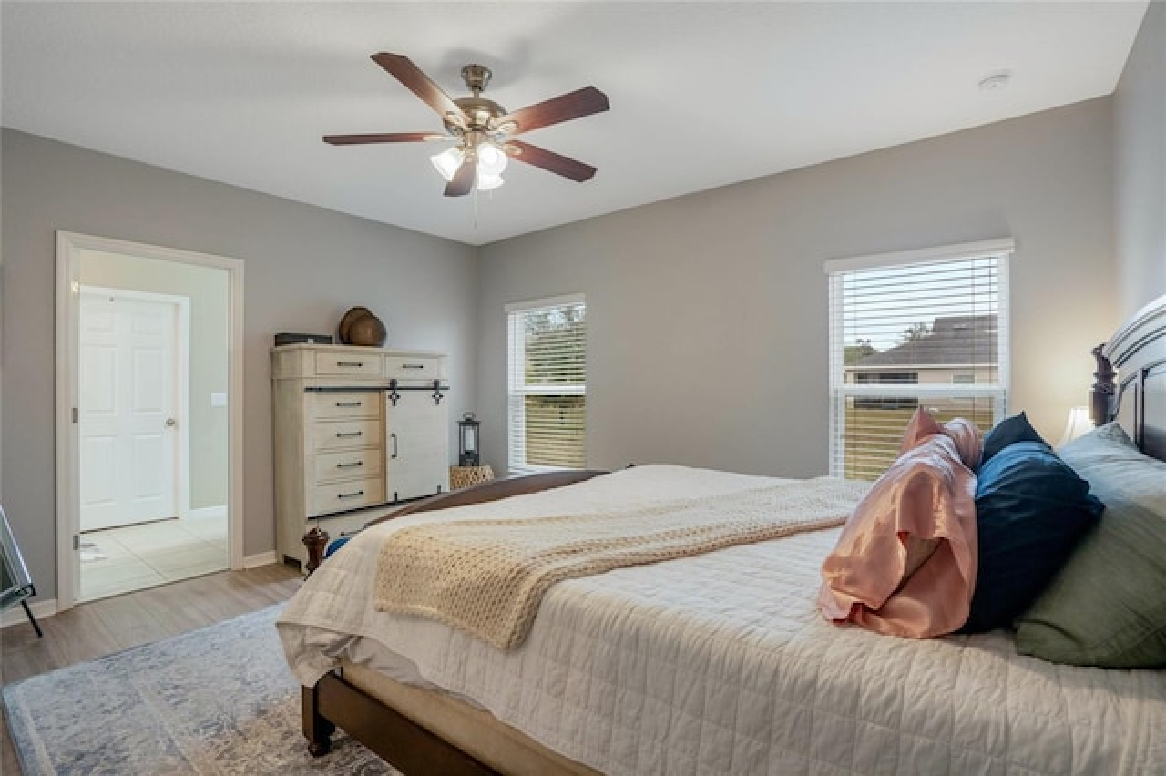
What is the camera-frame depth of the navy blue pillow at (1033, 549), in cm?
102.0
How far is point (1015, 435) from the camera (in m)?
1.740
